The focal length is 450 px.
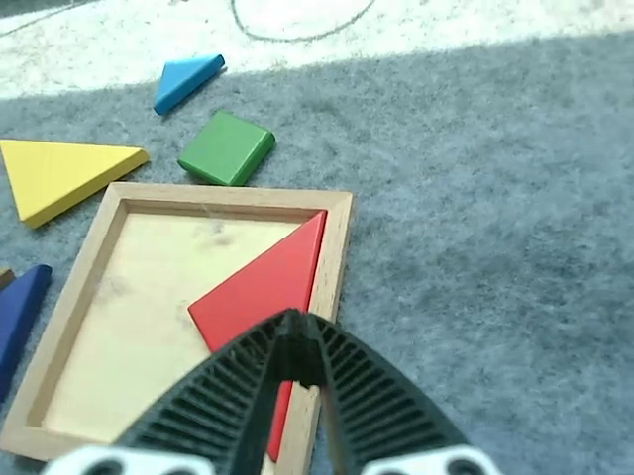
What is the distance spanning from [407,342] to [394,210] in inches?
2.19

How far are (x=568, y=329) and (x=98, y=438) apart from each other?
0.174 m

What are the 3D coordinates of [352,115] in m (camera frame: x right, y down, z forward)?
(0.011, -0.060, 0.218)

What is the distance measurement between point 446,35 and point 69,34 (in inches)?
9.59

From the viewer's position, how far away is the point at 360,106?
21.9 cm

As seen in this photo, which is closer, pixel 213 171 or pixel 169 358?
pixel 169 358

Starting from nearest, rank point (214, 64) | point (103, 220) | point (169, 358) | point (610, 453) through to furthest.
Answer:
point (610, 453), point (169, 358), point (103, 220), point (214, 64)

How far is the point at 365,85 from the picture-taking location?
22.5 centimetres

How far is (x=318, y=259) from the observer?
0.585ft

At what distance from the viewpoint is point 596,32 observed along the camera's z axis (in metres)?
0.209

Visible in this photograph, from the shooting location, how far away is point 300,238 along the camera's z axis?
18.0 cm

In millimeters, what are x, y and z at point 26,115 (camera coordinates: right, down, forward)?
(-181, -74, 268)

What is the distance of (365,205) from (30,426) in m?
0.157

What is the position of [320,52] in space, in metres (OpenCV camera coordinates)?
(-0.005, -0.100, 0.242)

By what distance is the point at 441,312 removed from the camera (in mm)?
165

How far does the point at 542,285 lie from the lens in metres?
0.161

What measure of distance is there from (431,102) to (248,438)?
0.174m

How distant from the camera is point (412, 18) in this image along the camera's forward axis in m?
0.240

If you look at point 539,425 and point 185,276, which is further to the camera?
point 185,276

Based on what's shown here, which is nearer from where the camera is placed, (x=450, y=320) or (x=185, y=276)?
(x=450, y=320)

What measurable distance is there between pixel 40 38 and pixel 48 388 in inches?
9.70

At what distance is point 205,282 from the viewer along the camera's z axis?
18.9 centimetres

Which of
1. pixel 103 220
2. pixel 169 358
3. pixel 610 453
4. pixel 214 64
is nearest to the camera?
pixel 610 453
